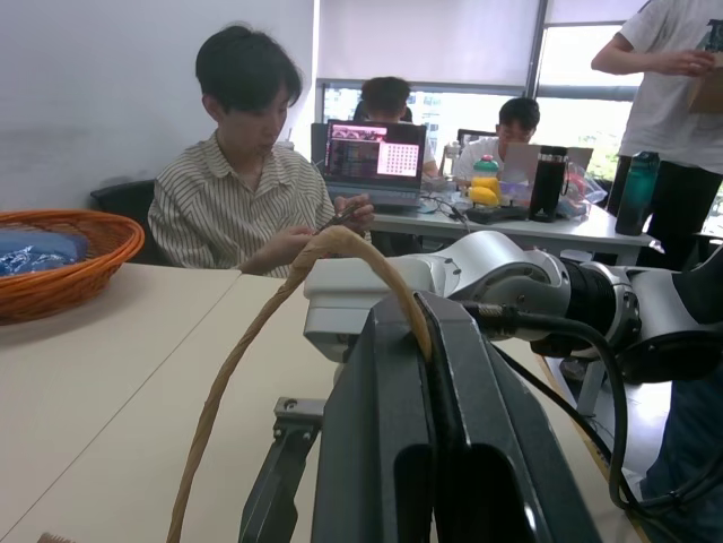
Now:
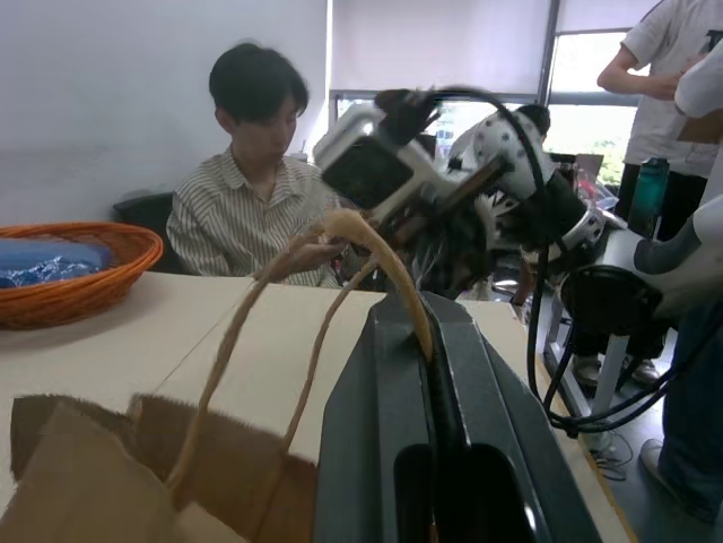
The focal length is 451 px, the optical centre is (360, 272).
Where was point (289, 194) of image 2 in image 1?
[277, 183]
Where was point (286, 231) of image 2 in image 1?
[273, 222]
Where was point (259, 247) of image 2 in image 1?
[245, 238]
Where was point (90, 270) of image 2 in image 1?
[65, 262]
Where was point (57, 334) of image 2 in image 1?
[27, 330]
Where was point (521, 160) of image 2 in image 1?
moved
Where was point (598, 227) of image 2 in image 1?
moved
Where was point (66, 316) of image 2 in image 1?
[38, 310]
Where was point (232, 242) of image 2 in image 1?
[216, 233]
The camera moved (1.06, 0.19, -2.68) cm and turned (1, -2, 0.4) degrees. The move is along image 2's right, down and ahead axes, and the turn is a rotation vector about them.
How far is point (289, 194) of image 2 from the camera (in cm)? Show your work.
In image 1: (277, 183)
Lens distortion: small
Corrected for the turn = (277, 183) rotated by (-1, 2, -0.4) degrees = (293, 192)
Disparity in x = 293 - 289 = 4 px, too small to triangulate
Estimated depth ≈ 103.0 cm
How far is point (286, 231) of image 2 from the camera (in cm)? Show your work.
In image 1: (273, 222)
Lens distortion: small
Corrected for the turn = (273, 222) rotated by (-1, 2, -0.4) degrees = (289, 231)
Disparity in x = 289 - 286 = 3 px, too small to triangulate
Estimated depth ≈ 102.9 cm
